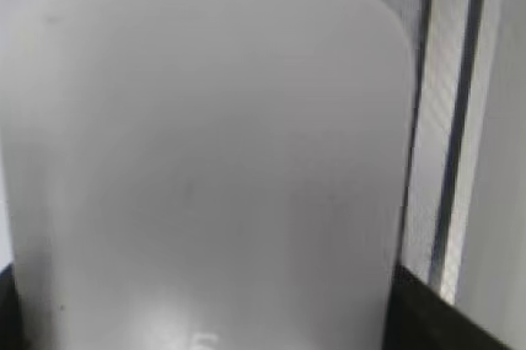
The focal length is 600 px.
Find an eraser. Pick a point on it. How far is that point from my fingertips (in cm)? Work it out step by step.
Where the fingertips would meet: pixel (202, 290), depth ≈ 12.1 cm
Eraser: pixel (205, 200), depth ≈ 9.2 cm
Ahead = object depth − fingertip depth = 9.2 − 12.1 = -2.9 cm
Right of the fingertips ≈ 0.1 cm
Down from the fingertips ≈ -2.0 cm
Straight-line distance = √(ahead² + right² + down²) = √((-2.9)² + 0.1² + (-2.0)²) = 3.5 cm
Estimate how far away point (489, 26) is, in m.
0.178
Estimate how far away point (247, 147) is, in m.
0.090
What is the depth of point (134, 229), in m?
0.093
